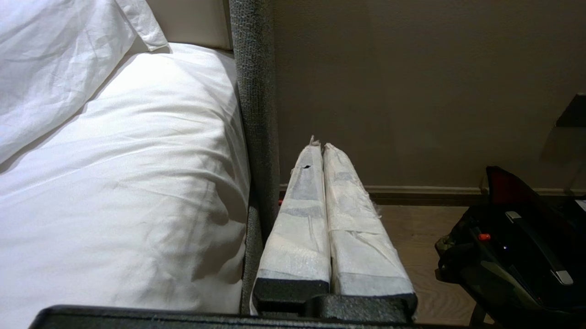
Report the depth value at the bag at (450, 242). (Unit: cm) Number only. 83.5
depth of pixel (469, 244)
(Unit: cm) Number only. 74.2
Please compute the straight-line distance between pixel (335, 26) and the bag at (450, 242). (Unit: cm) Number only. 65.6
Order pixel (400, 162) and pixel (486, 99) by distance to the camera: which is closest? pixel (486, 99)
